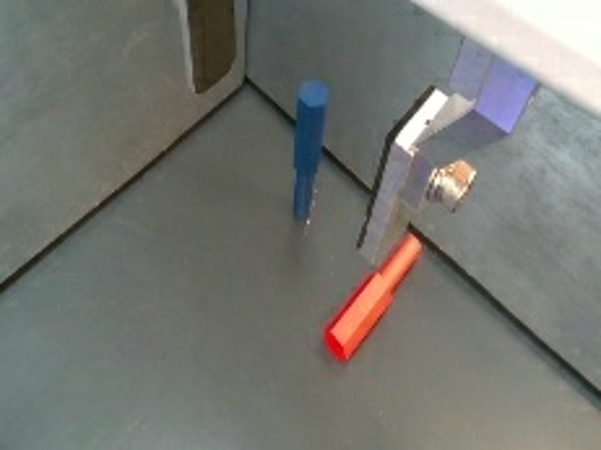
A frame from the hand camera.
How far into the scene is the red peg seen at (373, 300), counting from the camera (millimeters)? 302 mm.
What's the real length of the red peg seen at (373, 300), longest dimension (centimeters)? 9.9 cm.
